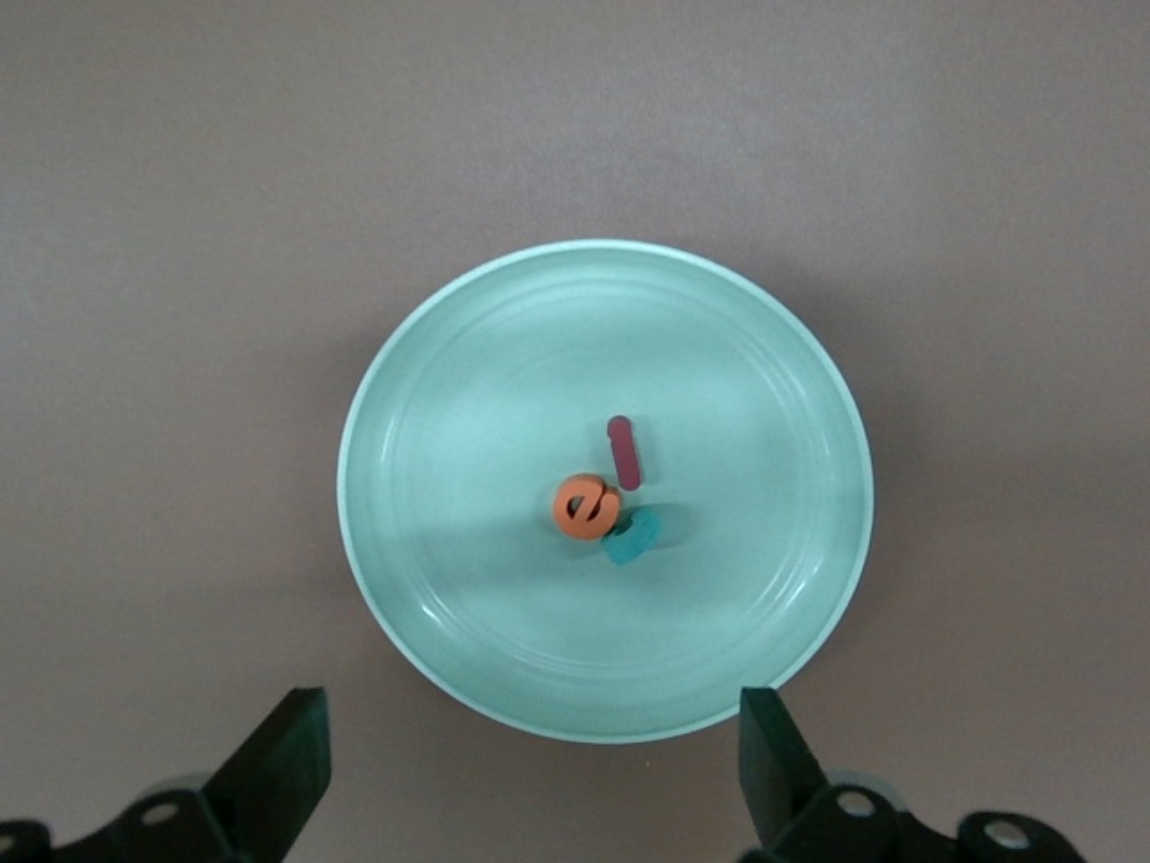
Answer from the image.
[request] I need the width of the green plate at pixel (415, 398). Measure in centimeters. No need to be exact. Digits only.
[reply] 20
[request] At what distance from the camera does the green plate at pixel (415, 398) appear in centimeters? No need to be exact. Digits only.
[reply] 26
